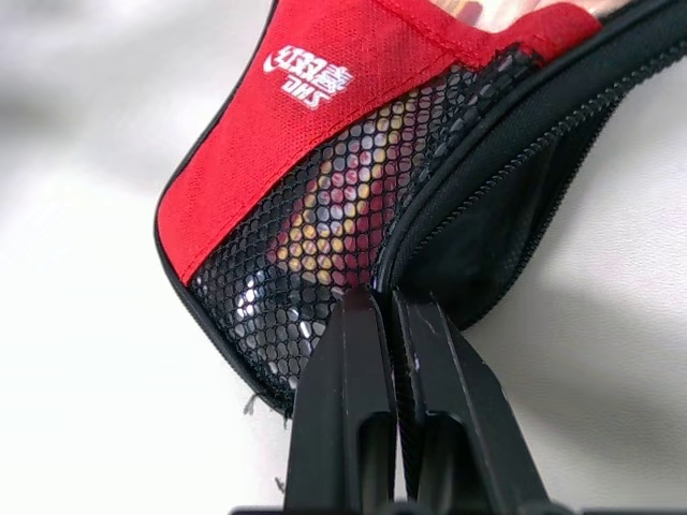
Between the surface at <256, 131> and the surface at <330, 364>, which is nearer the lens?
(A) the surface at <330, 364>
(B) the surface at <256, 131>
A
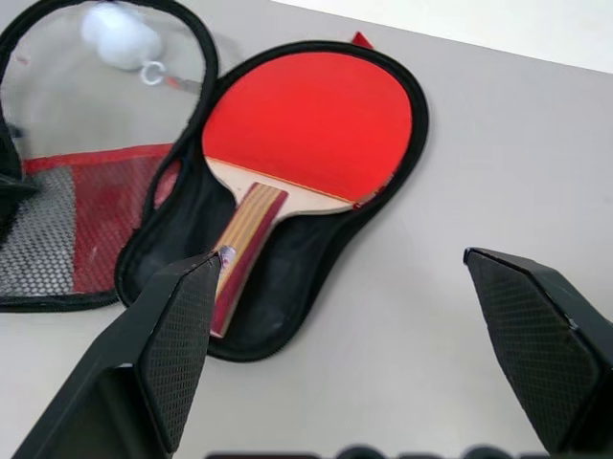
Between the surface at <274, 136> and the surface at <170, 252>, which is nearer the lens?
(A) the surface at <274, 136>
(B) the surface at <170, 252>
B
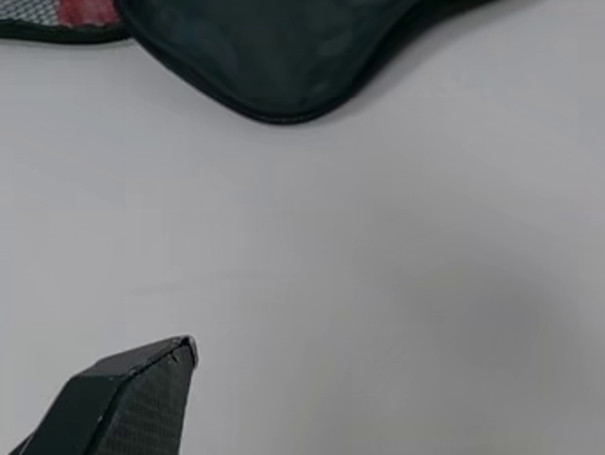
Between the surface at <269, 154> and the surface at <128, 438>, which is nearer the lens?
(A) the surface at <269, 154>
(B) the surface at <128, 438>
B
